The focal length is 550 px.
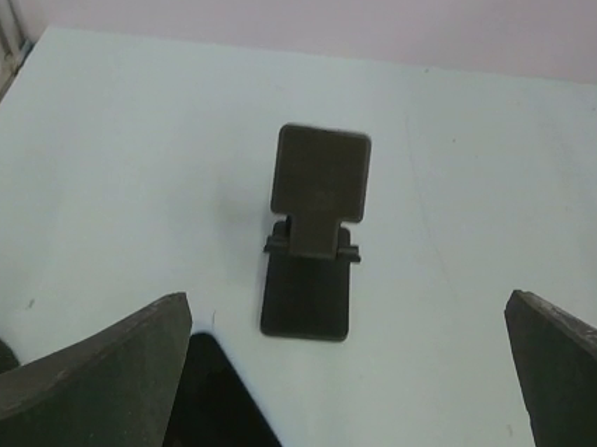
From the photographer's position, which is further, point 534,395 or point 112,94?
point 112,94

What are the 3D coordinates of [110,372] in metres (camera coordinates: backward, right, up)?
(-0.105, -0.035, -0.028)

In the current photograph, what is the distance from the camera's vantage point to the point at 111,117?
578 mm

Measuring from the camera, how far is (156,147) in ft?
1.82

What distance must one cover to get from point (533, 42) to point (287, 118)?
321 mm

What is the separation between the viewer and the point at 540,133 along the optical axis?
613 mm

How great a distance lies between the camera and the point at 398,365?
0.42 metres

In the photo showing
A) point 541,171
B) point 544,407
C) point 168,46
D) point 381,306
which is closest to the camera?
point 544,407

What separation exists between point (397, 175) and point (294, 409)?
0.26 meters

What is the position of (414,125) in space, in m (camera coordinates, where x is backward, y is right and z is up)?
(-0.606, 0.130, 0.110)

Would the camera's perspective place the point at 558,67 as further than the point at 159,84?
Yes

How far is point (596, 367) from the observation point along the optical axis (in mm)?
90

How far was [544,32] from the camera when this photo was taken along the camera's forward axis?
2.084 ft

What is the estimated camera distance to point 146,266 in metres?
0.47

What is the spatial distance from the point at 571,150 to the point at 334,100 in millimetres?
278

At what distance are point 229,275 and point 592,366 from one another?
38.9 cm

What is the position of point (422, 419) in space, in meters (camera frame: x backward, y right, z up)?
(-0.393, 0.091, -0.144)

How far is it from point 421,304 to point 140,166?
29.3cm

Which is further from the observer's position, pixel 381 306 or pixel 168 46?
pixel 168 46

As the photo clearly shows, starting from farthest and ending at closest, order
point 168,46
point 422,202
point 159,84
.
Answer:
point 168,46 → point 159,84 → point 422,202

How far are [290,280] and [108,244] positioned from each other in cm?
15.8

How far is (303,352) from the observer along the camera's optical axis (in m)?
0.42

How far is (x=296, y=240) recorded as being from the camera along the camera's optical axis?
0.40m
